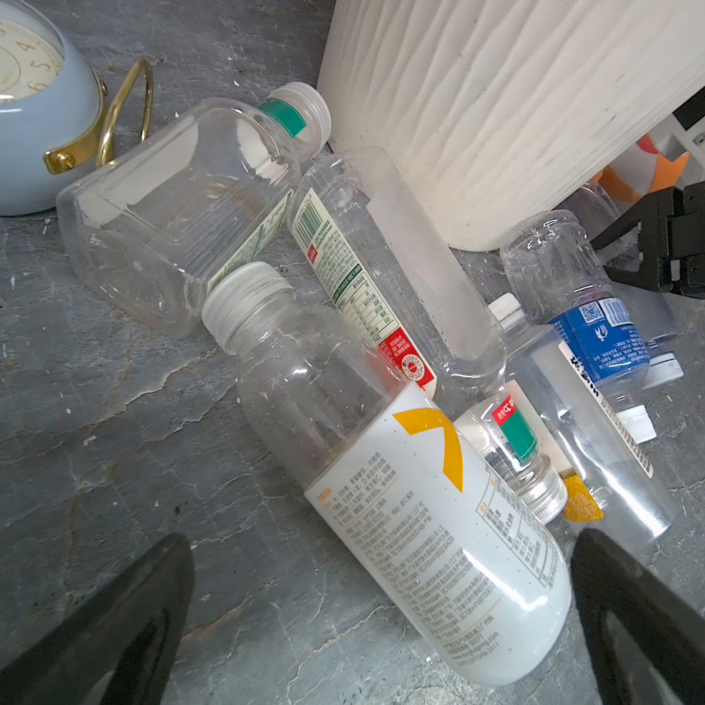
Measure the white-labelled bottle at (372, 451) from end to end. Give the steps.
Physical size ≈ 18.3 cm
Opposite edges: (225, 279), (545, 654)
Size in pixels = √((545 - 225)² + (654 - 279)²) = 493 px
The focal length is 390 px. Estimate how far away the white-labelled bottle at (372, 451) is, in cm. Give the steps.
Distance from the camera = focal length × physical size / size in pixels = 390 × 18.3 / 493 = 14.5 cm
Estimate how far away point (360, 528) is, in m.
0.15
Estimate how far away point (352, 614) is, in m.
0.18
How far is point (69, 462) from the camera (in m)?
0.16
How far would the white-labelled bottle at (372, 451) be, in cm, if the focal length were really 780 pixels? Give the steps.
Distance from the camera = focal length × physical size / size in pixels = 780 × 18.3 / 493 = 29.0 cm
